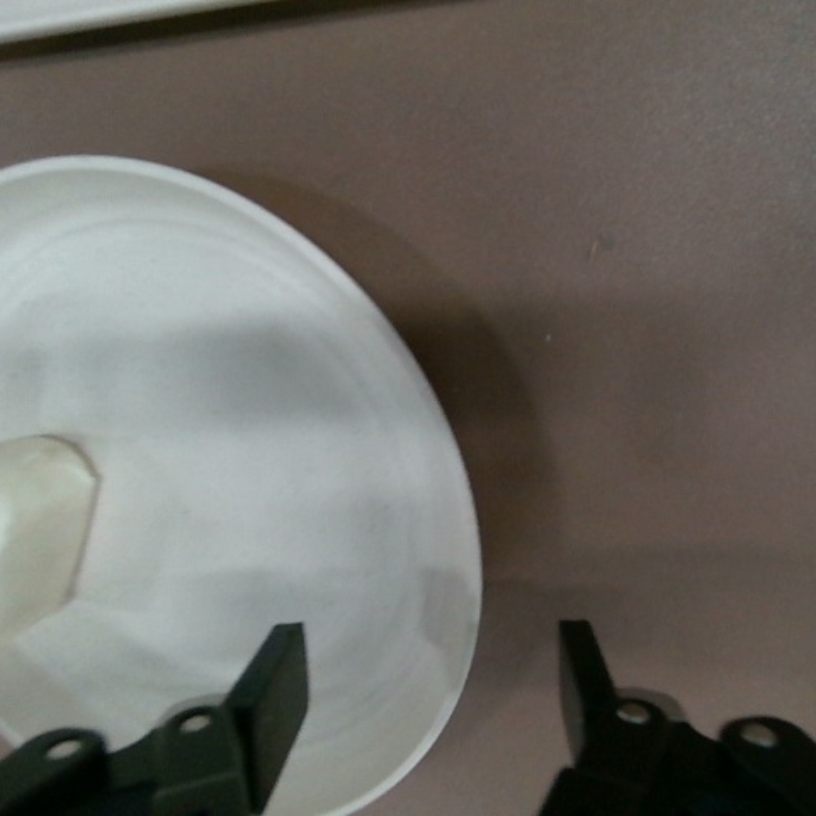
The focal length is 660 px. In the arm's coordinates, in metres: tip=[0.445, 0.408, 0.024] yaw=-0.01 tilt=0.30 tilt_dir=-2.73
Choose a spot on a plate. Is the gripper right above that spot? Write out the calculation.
Plate: at (121, 310)
Going straight down, the gripper lands at: (442, 631)
Offset right in the image ≈ -0.100 m
Offset up in the image ≈ 0.082 m
Image right, in the arm's axes = (cos(yaw), sin(yaw)) = (cos(-0.01), sin(-0.01)) = (1.000, -0.010)
Image up, in the arm's axes = (-sin(yaw), cos(yaw)) = (0.010, 1.000)
Move = offset right × image right + offset up × image up = -0.100 × (1.000, -0.010) + 0.082 × (0.010, 1.000) = (-0.099, 0.083) m
Target = tip + move = (0.445, 0.408) + (-0.099, 0.083) = (0.346, 0.491) m
Length of the move = √((-0.099)² + 0.083²) = 0.129 m
Lined up (within 0.02 m)? 0.129 ≥ 0.02, so no
